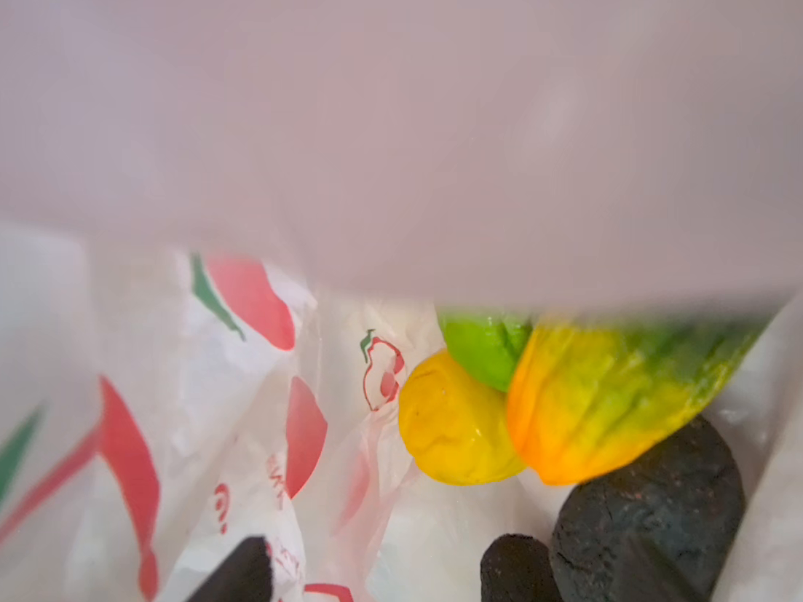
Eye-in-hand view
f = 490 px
Suppose the green-orange mango at (605,398) gets flicked horizontally so it crosses the whole picture before leaving. Does it go left or right? Format: JSON
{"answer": "left"}

If a push sent the yellow fruit at (451,420) sliding toward the green-orange mango at (605,398), which direction would it head from the camera's viewpoint, left or right? Format: JSON
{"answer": "right"}

